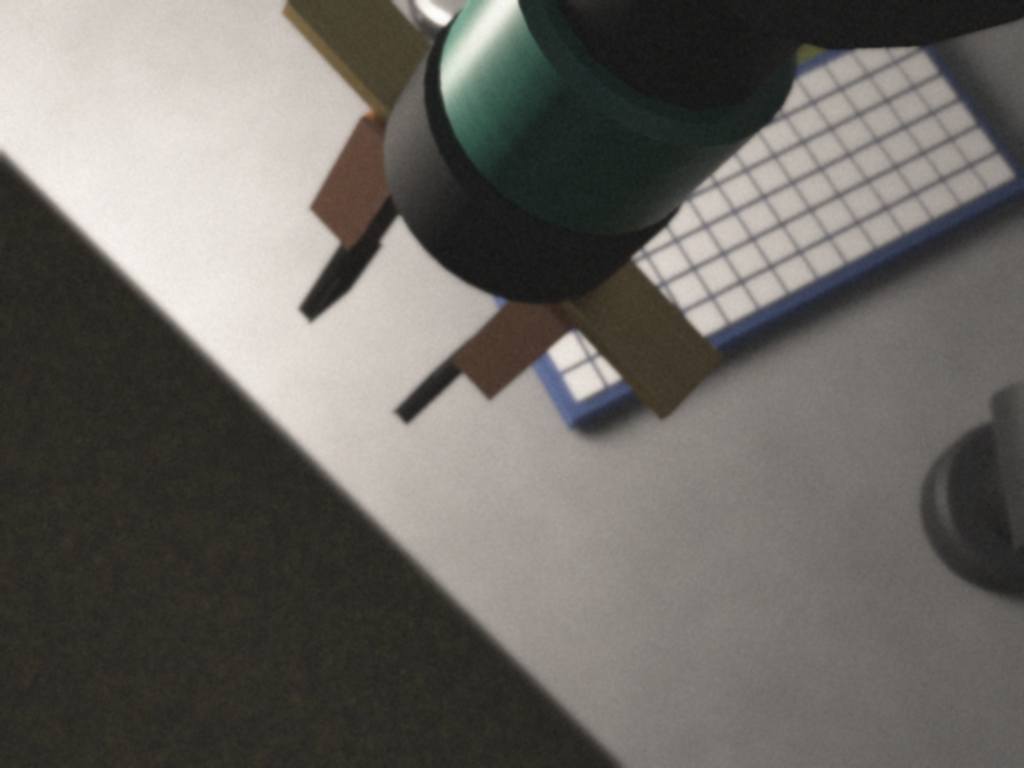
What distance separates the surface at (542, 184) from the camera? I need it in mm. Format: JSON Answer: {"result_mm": 265}
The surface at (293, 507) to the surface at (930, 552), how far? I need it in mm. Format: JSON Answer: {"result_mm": 1045}
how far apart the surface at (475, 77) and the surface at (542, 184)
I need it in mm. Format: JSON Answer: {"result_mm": 25}
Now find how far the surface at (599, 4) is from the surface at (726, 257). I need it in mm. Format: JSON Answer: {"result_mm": 510}
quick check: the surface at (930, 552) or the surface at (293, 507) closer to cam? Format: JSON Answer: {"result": "surface at (930, 552)"}
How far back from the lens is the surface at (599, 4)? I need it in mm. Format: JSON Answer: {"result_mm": 233}
